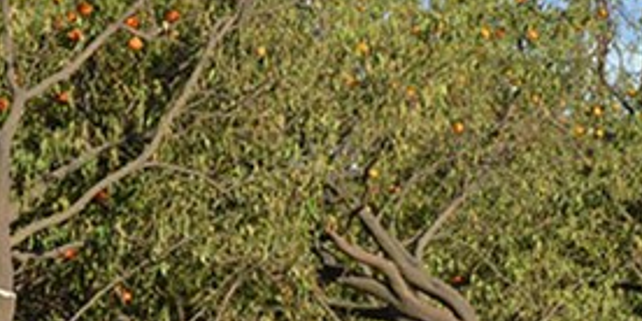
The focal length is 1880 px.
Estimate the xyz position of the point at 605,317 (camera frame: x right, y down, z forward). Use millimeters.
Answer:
(2661, 1471, 17455)

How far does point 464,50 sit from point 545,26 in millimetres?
3240

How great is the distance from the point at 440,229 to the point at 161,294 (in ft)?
15.8

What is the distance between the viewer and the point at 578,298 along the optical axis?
56.6 ft

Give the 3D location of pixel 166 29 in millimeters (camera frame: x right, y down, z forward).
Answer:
(-1010, -862, 12371)

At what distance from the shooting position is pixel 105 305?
41.7 feet

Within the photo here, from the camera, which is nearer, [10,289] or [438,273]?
[10,289]

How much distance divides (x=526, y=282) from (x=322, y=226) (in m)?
2.44

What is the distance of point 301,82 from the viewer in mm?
12911

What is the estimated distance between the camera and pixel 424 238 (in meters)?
16.6

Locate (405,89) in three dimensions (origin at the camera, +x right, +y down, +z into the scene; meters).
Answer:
(0.68, -0.57, 14.95)

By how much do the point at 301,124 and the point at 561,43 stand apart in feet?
20.9

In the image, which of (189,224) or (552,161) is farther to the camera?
(552,161)

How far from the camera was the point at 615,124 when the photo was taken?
65.4 ft

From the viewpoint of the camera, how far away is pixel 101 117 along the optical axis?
12470mm

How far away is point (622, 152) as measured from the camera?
65.8 feet

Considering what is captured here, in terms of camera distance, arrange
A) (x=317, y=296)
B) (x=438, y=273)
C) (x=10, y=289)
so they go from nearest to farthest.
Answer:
(x=10, y=289) < (x=317, y=296) < (x=438, y=273)

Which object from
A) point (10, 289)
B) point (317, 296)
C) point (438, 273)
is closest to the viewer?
point (10, 289)

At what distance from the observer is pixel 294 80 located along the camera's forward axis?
12.8 metres

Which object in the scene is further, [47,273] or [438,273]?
[438,273]

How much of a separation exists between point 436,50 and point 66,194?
4523mm

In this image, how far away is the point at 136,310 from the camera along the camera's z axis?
1279 cm

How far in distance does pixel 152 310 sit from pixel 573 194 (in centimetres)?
618
